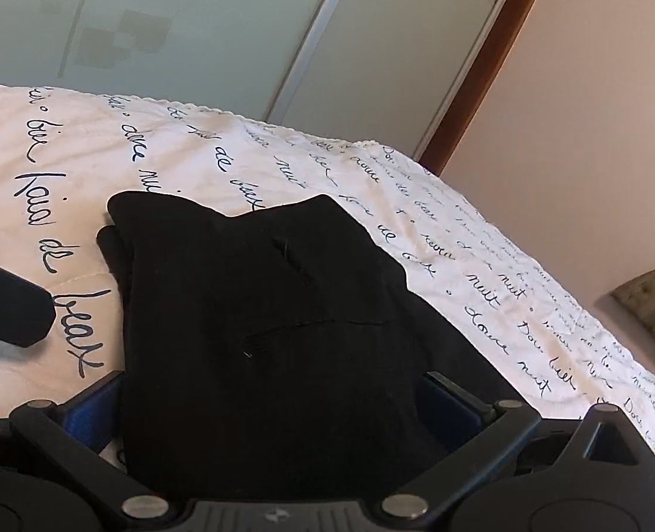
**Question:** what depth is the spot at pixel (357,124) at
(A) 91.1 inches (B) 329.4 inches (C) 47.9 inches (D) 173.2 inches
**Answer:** C

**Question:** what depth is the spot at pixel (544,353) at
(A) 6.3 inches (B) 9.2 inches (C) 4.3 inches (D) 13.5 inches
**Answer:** D

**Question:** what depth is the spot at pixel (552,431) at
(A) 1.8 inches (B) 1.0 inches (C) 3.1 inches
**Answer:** C

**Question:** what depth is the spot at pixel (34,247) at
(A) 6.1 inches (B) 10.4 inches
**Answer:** A

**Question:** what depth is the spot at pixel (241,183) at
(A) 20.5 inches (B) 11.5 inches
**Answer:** B

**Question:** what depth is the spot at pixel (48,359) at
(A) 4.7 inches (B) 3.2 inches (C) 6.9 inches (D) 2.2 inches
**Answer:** A

